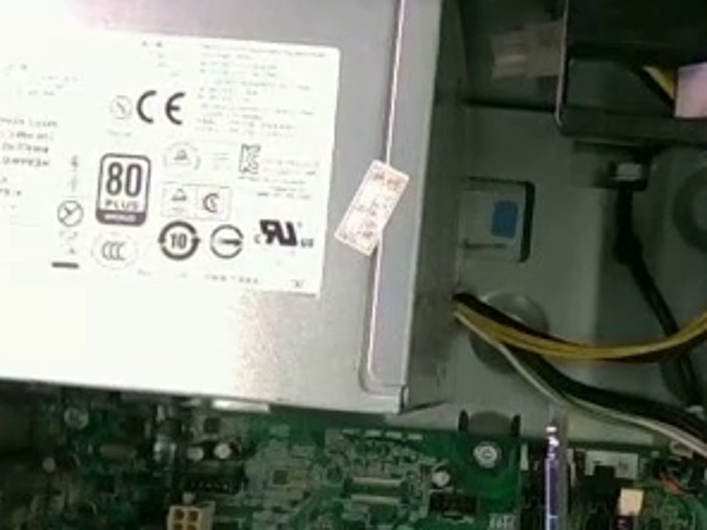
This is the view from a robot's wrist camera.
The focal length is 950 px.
Which is farther away in this picture, the spot at x=519, y=206 or the spot at x=146, y=249? Answer: The spot at x=519, y=206
Tell me the distance between the power supply @ x=77, y=149 and the spot at x=123, y=177. (in meters) Answer: 0.009 m
Range to the power supply @ x=77, y=149, in meters? Answer: 0.174 m
From the spot at x=629, y=5, how far is the spot at x=101, y=120, in meters? Answer: 0.093 m
For this image, is the spot at x=629, y=5 less than 0.2 m away from the camera? Answer: Yes
